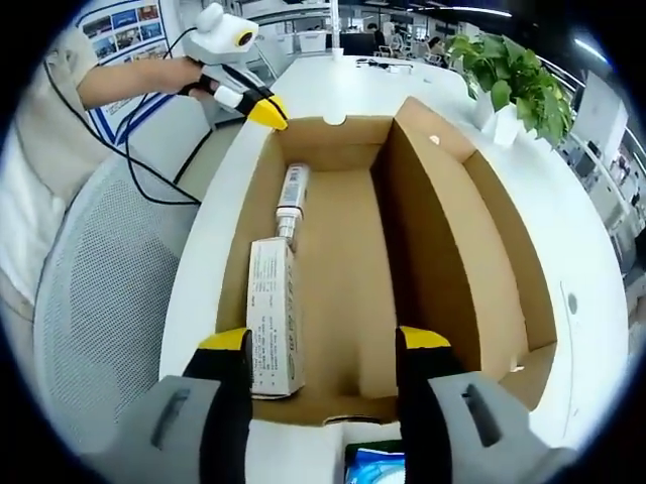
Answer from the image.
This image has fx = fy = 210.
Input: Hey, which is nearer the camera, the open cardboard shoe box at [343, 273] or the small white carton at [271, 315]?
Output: the small white carton
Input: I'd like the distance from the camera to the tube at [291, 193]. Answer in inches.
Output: roughly 9.5in
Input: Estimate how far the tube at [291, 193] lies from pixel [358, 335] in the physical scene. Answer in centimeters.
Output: roughly 16.9cm
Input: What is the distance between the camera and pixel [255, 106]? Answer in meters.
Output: roughly 0.165m
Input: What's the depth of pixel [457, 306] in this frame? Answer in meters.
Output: roughly 0.115m
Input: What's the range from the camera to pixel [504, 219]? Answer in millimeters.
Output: roughly 200mm
